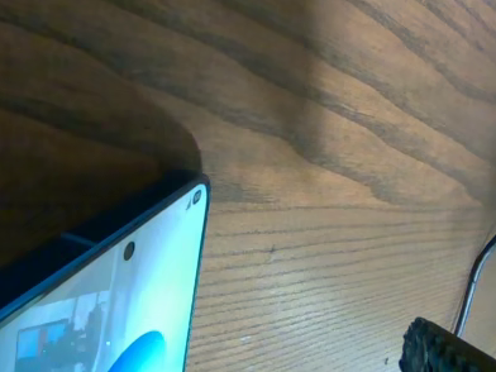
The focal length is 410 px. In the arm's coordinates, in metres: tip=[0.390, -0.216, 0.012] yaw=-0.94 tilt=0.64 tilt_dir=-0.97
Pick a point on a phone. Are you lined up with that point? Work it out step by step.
Phone: pixel (52, 346)
Spot straight below the gripper: (189, 306)
Gap right in the picture: about -0.035 m
Gap up in the picture: about 0.020 m, after correcting for the viewing angle (in raw pixels, the point is below the landing spot)
Picture right, in the arm's axes = (cos(yaw), sin(yaw)) = (cos(-0.94), sin(-0.94)) = (0.590, -0.808)
Picture up, in the arm's axes = (-sin(yaw), cos(yaw)) = (0.808, 0.590)
Move = gap right * picture right + gap up * picture up = -0.035 * (0.590, -0.808) + 0.020 * (0.808, 0.590) = (-0.004, 0.040) m
Goal = tip + move = (0.390, -0.216) + (-0.004, 0.040) = (0.386, -0.176) m
Distance to move = sqrt((-0.004)^2 + 0.040^2) = 0.040 m
Lined up (within 0.02 m)? 0.040 >= 0.02, so no
